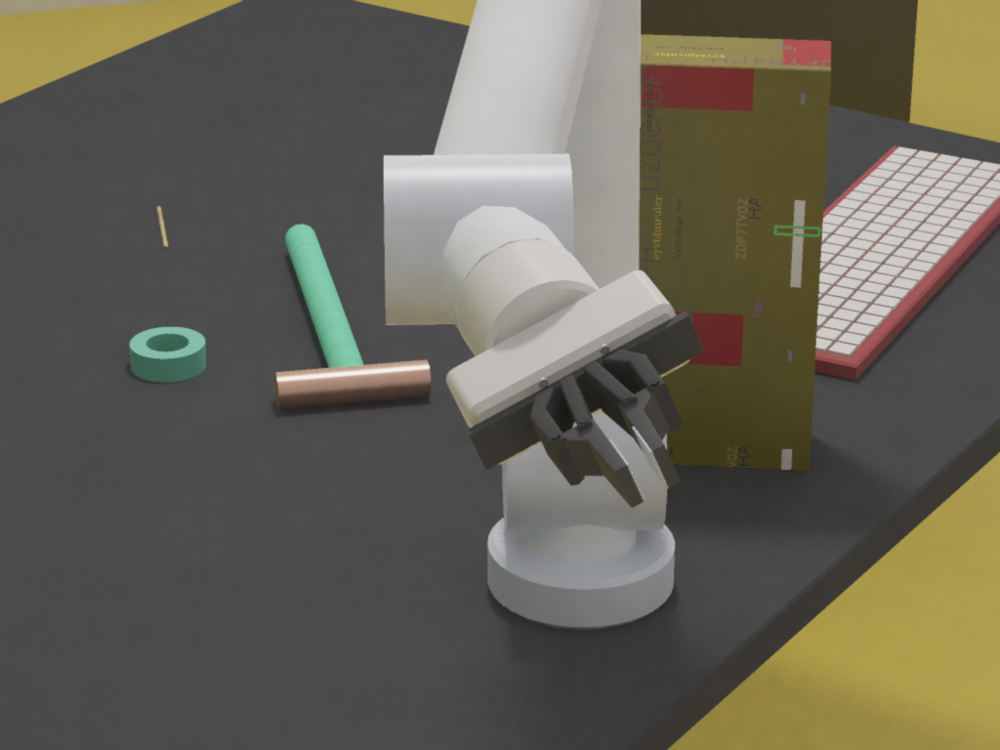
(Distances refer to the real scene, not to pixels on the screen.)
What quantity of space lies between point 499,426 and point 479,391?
21 mm

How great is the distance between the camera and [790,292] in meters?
1.956

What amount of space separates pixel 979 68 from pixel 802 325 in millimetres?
3188

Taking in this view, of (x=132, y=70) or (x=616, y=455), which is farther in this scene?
(x=132, y=70)

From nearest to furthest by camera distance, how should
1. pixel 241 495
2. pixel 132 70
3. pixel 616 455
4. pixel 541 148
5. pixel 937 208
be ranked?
pixel 616 455 → pixel 541 148 → pixel 241 495 → pixel 937 208 → pixel 132 70

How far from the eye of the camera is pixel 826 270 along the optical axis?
7.487ft

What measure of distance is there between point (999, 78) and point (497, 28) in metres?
3.526

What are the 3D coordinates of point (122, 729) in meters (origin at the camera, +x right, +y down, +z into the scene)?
(-0.222, 0.208, 1.716)

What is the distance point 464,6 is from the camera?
5348 mm

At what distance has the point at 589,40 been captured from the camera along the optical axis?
5.352 ft

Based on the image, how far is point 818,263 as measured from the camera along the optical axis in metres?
1.945

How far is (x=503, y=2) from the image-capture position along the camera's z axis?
1615 millimetres

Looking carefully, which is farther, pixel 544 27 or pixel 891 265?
pixel 891 265

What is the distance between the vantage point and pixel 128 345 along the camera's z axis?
2.195 meters

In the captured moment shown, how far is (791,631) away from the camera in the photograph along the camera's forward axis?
1863 mm

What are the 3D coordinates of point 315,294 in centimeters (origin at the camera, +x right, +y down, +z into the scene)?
(-14.0, -6.1, 222.2)

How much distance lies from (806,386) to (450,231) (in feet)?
1.764
